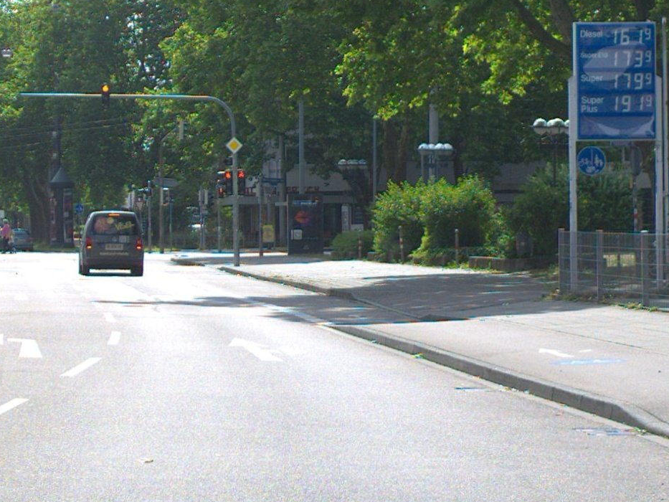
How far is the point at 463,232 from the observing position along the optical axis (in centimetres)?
6950

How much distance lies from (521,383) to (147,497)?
33.6 feet

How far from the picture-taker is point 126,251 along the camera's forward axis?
69.6m

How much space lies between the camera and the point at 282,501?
13.2 metres

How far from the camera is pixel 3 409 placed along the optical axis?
1901 centimetres

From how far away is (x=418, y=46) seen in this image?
63709 mm

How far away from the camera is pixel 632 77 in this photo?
1535 inches

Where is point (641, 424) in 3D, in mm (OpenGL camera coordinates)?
(2336, -1312, -18776)

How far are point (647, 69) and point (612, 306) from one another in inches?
244

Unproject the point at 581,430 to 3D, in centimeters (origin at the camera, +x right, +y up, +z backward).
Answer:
(181, -131, -1811)

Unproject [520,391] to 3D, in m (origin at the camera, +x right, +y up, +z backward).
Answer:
(1.68, -1.26, -22.22)

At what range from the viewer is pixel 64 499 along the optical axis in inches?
523

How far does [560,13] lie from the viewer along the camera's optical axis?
56833 millimetres

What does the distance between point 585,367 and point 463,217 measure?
46.3 m

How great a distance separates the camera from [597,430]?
18.2 meters
